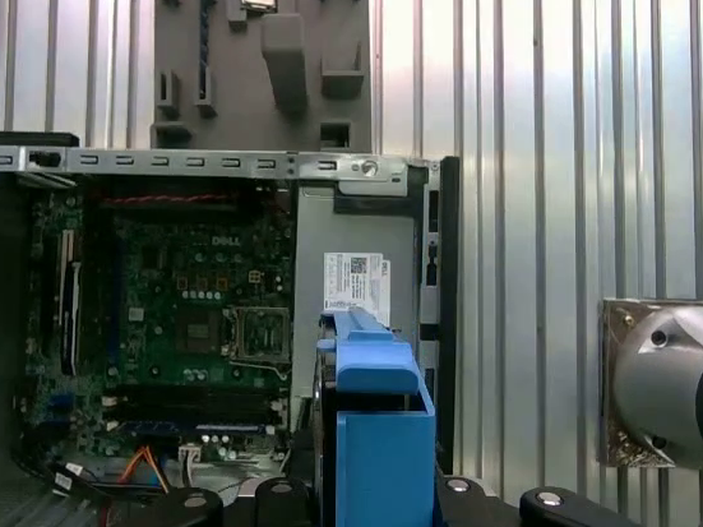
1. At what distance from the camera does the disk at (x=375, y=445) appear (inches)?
4.3 inches.
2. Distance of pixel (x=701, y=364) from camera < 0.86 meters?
Yes.
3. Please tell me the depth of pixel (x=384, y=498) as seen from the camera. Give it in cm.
10.8 centimeters.
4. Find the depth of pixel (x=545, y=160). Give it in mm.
505 millimeters.
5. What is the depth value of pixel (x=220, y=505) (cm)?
10.7 centimeters.
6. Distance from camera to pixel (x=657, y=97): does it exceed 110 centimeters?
No.
